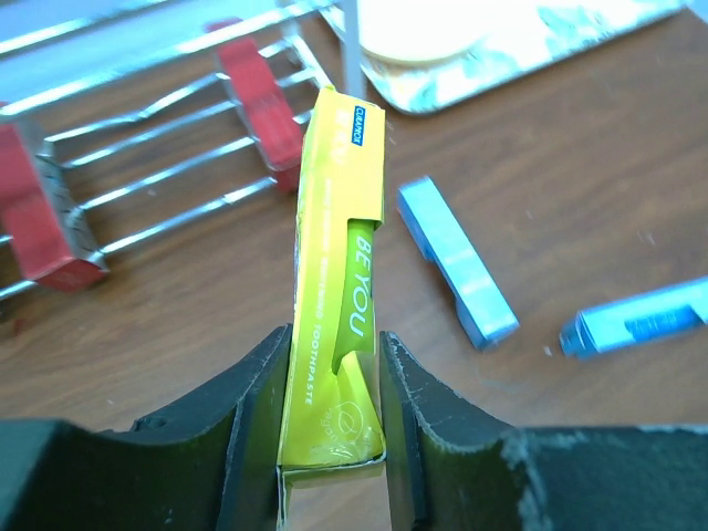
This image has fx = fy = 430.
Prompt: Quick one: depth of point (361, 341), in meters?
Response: 0.142 meters

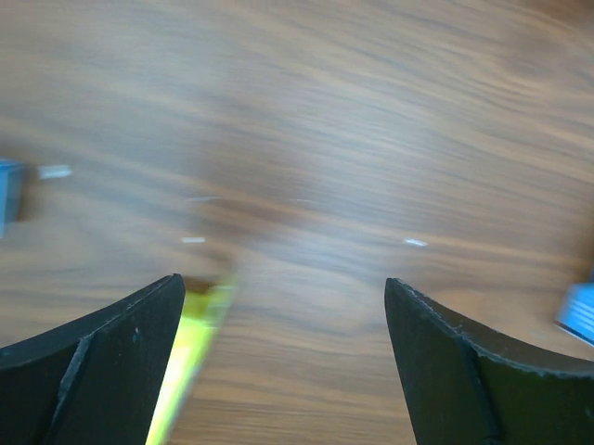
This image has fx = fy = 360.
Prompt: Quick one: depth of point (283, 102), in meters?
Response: 0.220 meters

